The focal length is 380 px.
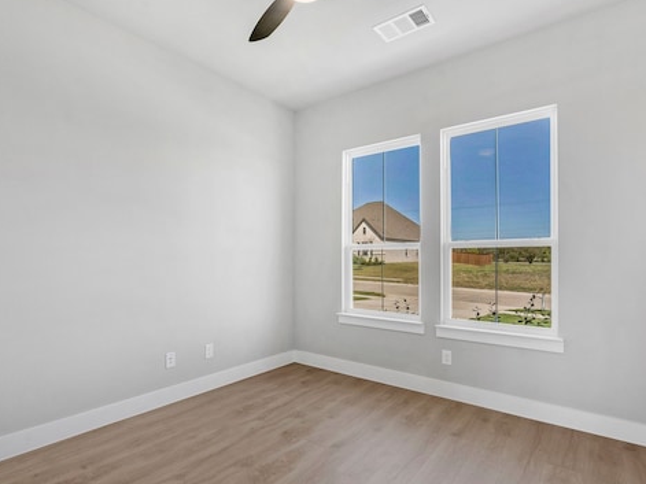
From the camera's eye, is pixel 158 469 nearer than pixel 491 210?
Yes

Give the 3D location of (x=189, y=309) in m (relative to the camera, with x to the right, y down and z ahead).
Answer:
(-1.19, 0.60, 3.27)

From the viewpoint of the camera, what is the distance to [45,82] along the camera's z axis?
7.91ft

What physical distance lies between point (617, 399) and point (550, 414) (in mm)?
427

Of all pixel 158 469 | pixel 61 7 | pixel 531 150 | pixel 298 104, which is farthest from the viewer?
pixel 298 104

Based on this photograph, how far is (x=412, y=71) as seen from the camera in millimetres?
3653

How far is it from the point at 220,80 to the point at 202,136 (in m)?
0.62

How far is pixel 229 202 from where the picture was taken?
145 inches

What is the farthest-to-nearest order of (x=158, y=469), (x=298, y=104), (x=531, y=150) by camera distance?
(x=298, y=104)
(x=531, y=150)
(x=158, y=469)

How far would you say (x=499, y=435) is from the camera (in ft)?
8.77

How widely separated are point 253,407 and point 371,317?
1470 millimetres

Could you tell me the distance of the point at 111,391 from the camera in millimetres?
2699

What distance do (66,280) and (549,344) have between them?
11.4 ft

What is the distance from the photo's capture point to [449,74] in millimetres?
3458

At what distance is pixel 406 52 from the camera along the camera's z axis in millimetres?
3306

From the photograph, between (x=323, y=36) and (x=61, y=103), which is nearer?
(x=61, y=103)

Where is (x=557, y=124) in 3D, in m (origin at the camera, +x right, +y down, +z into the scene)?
(1.73, -0.87, 2.96)

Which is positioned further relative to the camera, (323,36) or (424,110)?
(424,110)

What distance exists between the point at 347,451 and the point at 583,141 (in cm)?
270

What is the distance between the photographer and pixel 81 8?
8.56 feet

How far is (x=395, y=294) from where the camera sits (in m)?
3.84

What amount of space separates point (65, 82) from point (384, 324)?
329cm

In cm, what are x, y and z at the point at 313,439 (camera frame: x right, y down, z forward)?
(-7, 135, 256)
